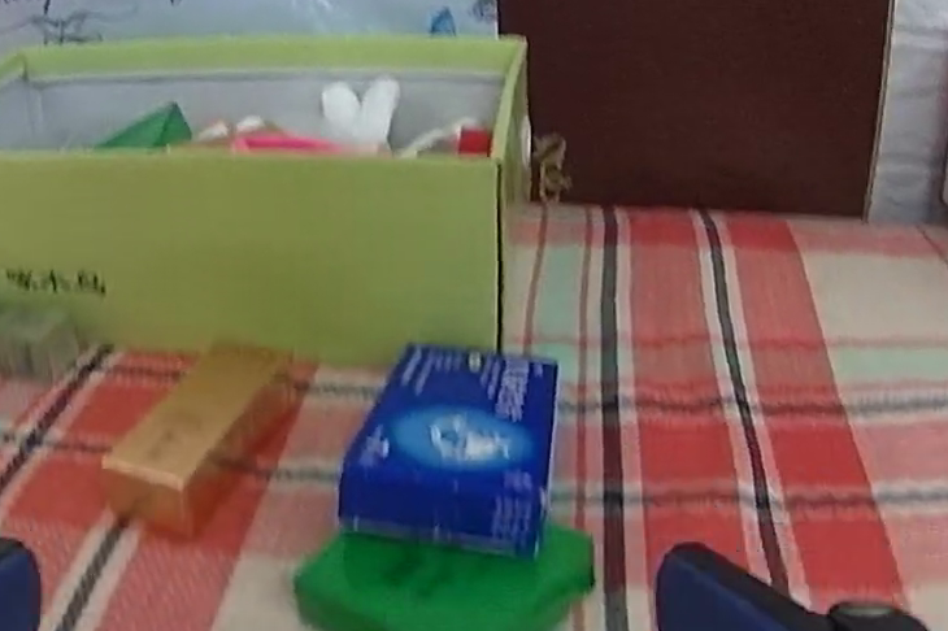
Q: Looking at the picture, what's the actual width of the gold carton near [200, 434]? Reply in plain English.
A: I'd put it at 3.7 centimetres.
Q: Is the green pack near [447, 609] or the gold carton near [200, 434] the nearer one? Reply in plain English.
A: The green pack is closer to the camera.
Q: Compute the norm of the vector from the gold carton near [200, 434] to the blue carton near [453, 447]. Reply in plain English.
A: ~8.3 centimetres
